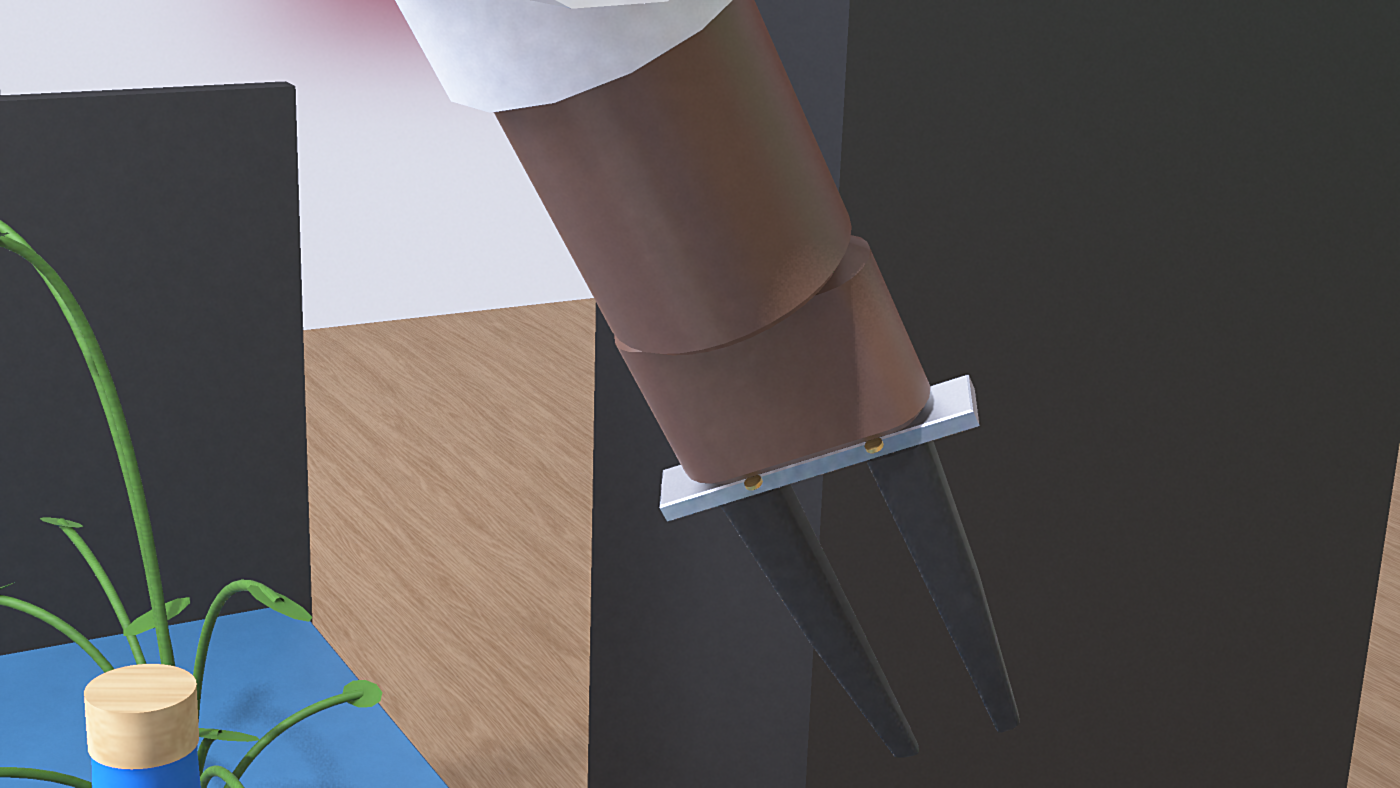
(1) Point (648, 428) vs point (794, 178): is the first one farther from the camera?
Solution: yes
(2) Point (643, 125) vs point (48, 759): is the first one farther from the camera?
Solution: no
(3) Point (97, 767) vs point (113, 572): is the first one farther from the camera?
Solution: no
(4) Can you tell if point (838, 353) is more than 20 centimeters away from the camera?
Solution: yes
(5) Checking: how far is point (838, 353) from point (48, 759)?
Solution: about 76.7 centimeters
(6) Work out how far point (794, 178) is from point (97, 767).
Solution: about 25.6 centimeters
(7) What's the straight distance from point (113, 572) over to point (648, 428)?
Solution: about 46.5 centimeters
